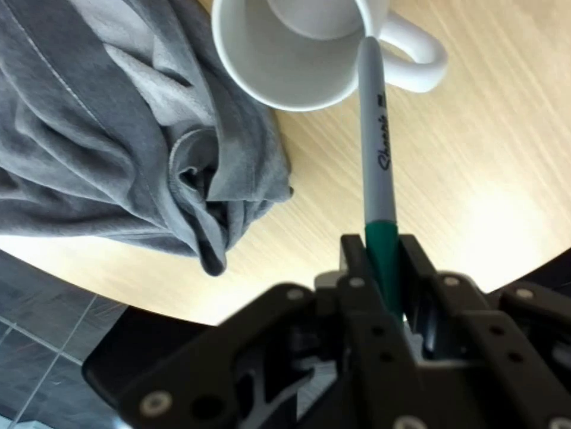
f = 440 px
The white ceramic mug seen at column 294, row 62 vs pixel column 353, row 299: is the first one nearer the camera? No
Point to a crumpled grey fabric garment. column 63, row 120
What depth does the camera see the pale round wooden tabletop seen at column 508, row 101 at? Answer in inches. About 13.2 in
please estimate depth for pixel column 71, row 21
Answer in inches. About 13.3 in
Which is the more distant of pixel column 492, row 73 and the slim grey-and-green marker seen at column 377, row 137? Pixel column 492, row 73
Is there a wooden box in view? No
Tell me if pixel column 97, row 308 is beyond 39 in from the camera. Yes
